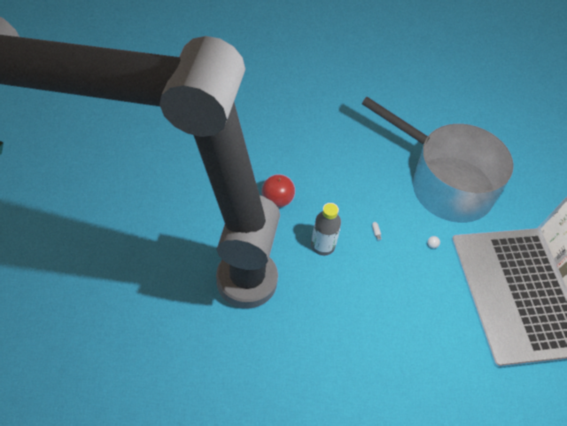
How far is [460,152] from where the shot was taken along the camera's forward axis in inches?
61.11

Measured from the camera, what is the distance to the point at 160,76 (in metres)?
0.890

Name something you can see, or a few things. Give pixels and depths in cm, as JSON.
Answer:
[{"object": "bottle", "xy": [326, 230], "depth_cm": 131.1}, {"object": "pot", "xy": [457, 166], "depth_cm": 155.6}, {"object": "laptop", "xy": [520, 289], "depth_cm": 135.5}]

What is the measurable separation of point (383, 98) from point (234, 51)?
83.6 centimetres

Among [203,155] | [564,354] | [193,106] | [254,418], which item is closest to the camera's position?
[193,106]

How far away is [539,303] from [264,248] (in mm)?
612

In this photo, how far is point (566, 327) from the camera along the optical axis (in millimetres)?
1309

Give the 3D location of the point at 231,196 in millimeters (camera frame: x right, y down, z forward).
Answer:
(-84, -27, 1052)

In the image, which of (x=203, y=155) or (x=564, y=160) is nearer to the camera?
(x=203, y=155)

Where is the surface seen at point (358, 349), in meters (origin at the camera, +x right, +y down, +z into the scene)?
(0.147, 0.266, 1.267)

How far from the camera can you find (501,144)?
1.459 metres

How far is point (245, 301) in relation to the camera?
1276mm

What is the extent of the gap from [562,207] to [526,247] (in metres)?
0.114

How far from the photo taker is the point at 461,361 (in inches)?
49.82

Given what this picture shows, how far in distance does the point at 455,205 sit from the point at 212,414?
2.222 feet

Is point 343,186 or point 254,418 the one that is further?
point 343,186

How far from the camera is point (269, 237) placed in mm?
1157

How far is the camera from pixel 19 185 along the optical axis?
1.442 metres
